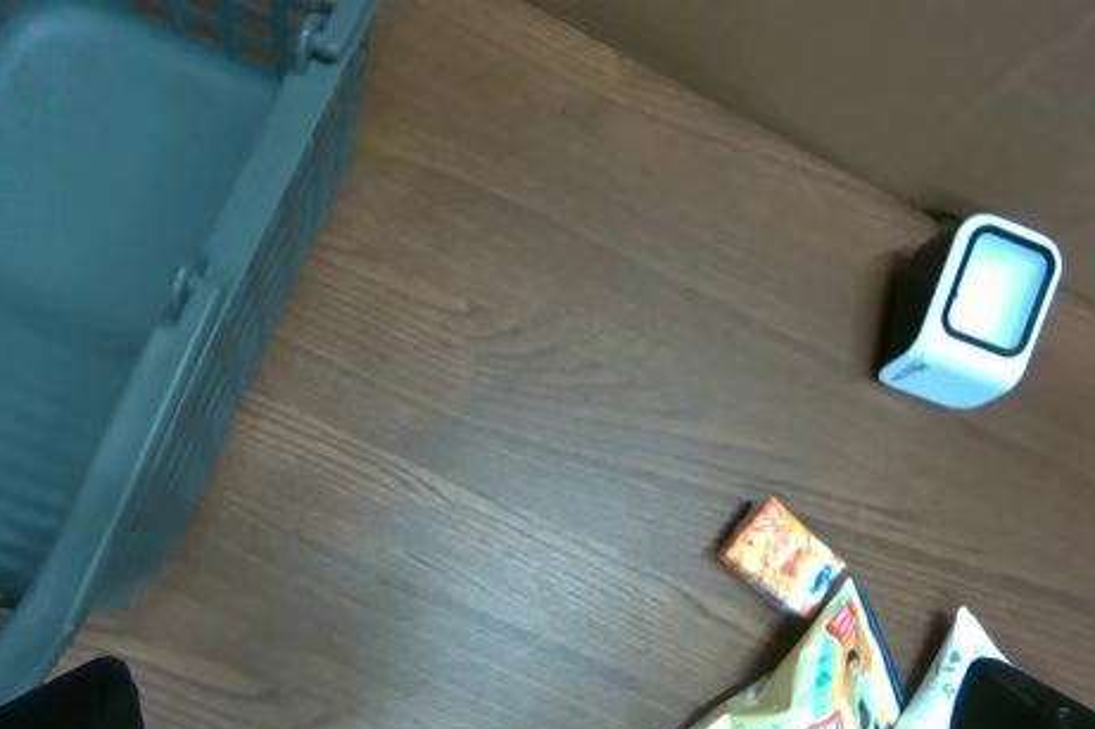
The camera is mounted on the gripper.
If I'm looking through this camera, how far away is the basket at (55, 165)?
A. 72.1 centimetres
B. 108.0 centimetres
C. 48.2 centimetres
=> C.
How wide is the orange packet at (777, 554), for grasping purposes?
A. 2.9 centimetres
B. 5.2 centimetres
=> B.
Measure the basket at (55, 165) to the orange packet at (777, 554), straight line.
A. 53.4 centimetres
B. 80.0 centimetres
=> A.
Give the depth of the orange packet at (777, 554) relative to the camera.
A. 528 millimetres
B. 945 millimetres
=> A.
